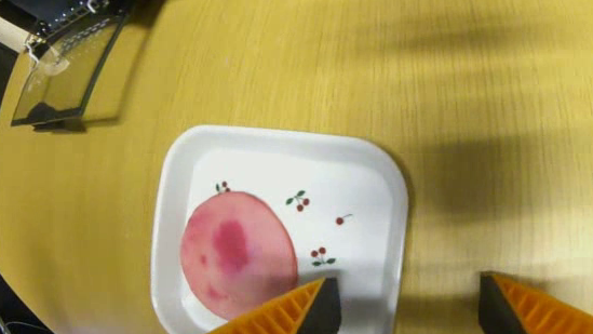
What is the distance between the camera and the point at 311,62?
0.210 meters

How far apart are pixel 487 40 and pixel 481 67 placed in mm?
20

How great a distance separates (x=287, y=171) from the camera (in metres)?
0.203

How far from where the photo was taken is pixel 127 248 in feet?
0.904

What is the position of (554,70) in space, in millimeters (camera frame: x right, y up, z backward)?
(129, 57, -140)

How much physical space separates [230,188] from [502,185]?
15.7 cm

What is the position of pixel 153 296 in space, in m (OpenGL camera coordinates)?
(-0.109, -0.103, -0.222)

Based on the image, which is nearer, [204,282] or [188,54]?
[204,282]

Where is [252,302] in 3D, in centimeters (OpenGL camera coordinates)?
(-3.1, -8.9, -19.3)

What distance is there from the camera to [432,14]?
0.582 ft

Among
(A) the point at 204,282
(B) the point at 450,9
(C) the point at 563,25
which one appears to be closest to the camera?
(C) the point at 563,25

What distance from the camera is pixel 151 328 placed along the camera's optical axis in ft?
0.847

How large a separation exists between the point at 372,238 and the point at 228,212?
0.087m

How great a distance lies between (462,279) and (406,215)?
0.047m

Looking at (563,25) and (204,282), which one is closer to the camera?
(563,25)

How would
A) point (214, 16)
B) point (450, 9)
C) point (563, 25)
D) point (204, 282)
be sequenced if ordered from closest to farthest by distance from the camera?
point (563, 25)
point (450, 9)
point (204, 282)
point (214, 16)

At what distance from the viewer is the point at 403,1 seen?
18.8 centimetres

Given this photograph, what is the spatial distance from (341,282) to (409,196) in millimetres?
65

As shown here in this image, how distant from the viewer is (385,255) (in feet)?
0.561

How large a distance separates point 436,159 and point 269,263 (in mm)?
112

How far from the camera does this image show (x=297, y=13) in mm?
224

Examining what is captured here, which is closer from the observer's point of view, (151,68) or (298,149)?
(298,149)

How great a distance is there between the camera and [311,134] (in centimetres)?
18.9
